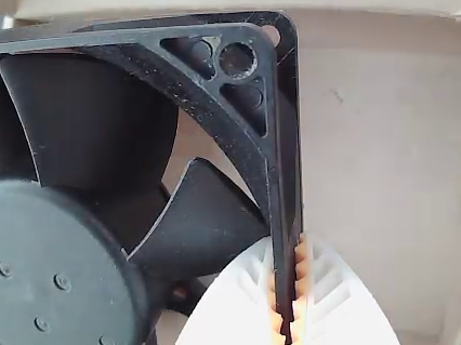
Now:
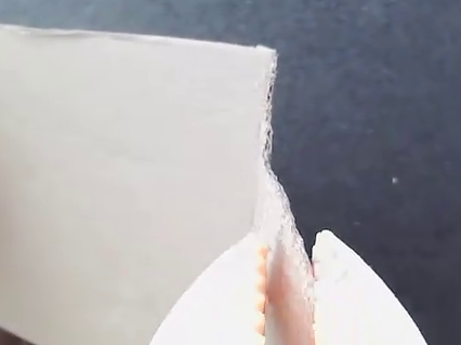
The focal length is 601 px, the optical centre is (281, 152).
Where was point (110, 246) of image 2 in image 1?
out of view
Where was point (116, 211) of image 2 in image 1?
out of view
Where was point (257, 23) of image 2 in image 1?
out of view
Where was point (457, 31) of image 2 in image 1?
out of view
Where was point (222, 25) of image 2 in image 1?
out of view
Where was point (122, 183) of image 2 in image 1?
out of view
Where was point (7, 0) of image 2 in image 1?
out of view
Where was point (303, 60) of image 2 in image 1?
out of view
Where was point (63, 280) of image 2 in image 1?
out of view
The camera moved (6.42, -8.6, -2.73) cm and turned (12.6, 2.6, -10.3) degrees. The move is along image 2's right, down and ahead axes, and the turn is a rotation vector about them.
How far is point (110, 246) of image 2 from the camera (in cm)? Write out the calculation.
Match in image 1: out of view, so can't triangulate
Depth by eye: about 19.9 cm
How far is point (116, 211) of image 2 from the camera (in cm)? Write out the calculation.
Match in image 1: out of view, so can't triangulate
Depth by eye: about 19.9 cm
